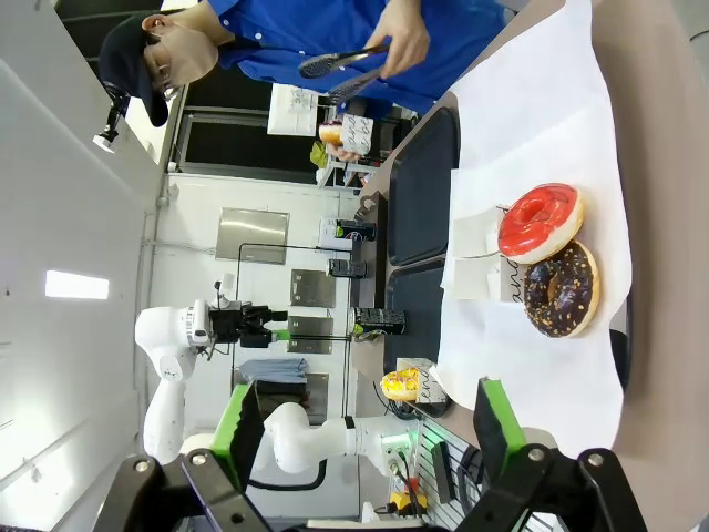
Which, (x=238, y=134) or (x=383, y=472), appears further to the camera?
(x=238, y=134)

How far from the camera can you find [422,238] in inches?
29.44

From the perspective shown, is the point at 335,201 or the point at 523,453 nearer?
the point at 523,453

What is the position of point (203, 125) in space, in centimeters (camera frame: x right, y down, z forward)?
(-192.7, -187.8, 460.5)

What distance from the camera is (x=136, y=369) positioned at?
4.146 meters

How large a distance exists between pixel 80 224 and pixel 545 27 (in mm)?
3746

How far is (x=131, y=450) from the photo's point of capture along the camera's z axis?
378.0cm

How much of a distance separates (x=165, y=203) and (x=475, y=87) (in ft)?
15.573

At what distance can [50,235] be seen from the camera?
254.0 cm

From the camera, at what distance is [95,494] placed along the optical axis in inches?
114.54

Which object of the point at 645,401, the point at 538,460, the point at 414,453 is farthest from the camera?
the point at 414,453

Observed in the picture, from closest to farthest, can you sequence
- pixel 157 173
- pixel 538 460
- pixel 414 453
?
pixel 538 460 < pixel 414 453 < pixel 157 173

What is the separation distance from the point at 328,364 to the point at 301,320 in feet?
1.951

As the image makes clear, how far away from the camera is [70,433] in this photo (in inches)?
105.75

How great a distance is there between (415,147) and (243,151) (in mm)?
4368

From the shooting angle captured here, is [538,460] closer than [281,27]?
Yes

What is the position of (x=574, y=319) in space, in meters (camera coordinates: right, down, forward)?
(0.189, 0.039, 0.309)

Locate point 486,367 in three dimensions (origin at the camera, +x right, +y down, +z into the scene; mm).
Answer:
(165, 117, 476)

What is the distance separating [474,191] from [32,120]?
317.3 cm

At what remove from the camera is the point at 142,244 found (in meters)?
4.265

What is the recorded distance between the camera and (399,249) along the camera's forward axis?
865 millimetres

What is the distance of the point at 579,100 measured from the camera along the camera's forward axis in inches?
13.18

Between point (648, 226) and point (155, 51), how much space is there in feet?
2.625
